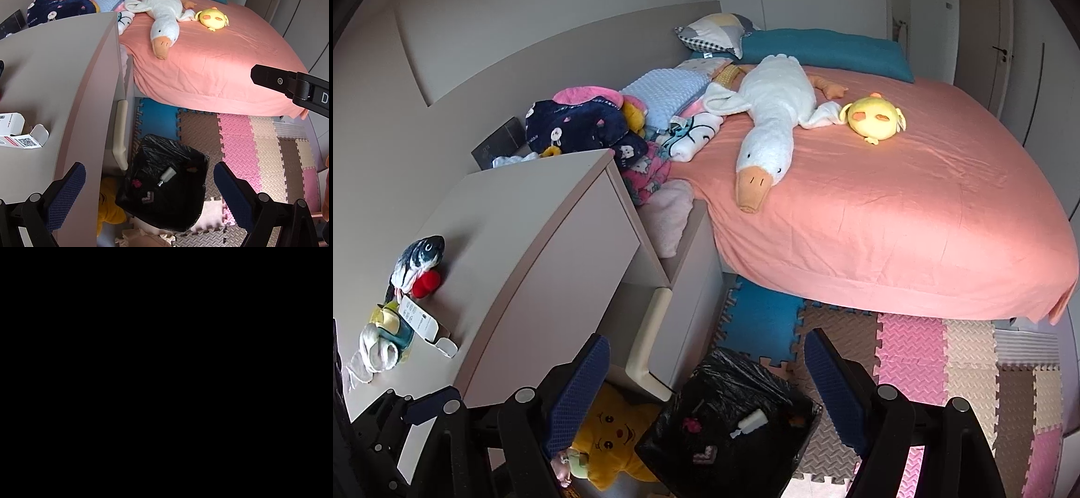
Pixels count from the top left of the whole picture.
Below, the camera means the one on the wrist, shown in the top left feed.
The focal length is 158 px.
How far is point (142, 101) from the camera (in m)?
1.080
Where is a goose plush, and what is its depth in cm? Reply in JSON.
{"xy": [165, 19], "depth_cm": 64.0}
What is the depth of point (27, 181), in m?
0.108
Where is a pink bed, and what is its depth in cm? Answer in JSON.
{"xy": [214, 63], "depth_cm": 70.3}
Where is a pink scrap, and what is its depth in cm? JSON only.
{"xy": [136, 183], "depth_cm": 75.7}
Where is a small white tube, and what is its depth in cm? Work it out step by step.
Location: (167, 175)
Endpoints: (157, 184), (173, 169)
Apparent span = sqrt((173 - 157)^2 + (184 - 169)^2) = 22 px
Physical span: about 11.6 cm
Depth = focal length * physical span / apparent span = 158 * 11.6 / 22 = 83.3 cm
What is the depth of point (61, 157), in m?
0.130
